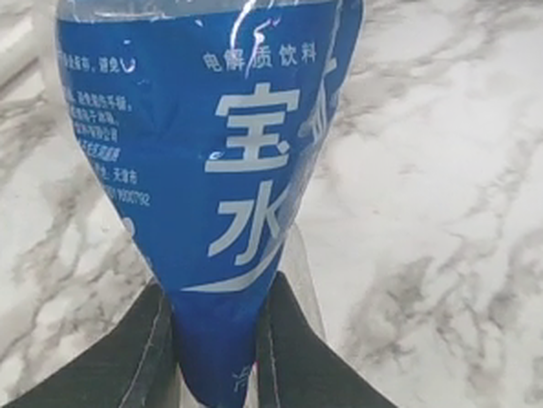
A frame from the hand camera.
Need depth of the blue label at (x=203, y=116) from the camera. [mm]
103
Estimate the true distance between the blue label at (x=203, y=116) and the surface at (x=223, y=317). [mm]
33
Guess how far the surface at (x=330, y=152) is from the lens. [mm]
487
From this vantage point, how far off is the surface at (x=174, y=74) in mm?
102
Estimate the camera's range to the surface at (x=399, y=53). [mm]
544
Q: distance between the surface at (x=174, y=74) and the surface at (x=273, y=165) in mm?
20
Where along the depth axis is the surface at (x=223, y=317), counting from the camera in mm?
115
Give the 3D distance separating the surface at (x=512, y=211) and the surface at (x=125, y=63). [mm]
406
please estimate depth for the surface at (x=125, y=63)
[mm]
105
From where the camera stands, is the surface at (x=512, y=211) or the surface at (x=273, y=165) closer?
surface at (x=273, y=165)
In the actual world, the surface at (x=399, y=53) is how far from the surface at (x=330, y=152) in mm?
113
